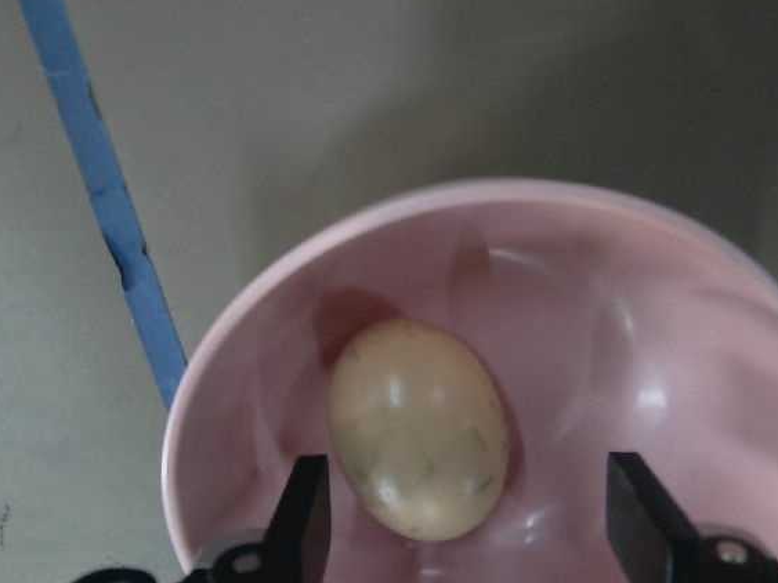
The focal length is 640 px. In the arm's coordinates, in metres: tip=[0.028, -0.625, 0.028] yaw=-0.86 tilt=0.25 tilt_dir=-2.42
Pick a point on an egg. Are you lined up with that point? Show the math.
Egg: at (416, 415)
Where the gripper would land: (465, 484)
Error right in the image ≈ -0.012 m
Error up in the image ≈ 0.025 m
Image right, in the arm's axes = (cos(yaw), sin(yaw)) = (cos(-0.86), sin(-0.86)) = (0.652, -0.758)
Image up, in the arm's axes = (-sin(yaw), cos(yaw)) = (0.758, 0.652)
Move = error right · image right + error up · image up = -0.012 · (0.652, -0.758) + 0.025 · (0.758, 0.652) = (0.011, 0.025) m
Target = tip + move = (0.028, -0.625) + (0.011, 0.025) = (0.039, -0.600) m
Length of the move = √(0.011² + 0.025²) = 0.027 m
Lined up (within 0.02 m)? 0.027 ≥ 0.02, so no
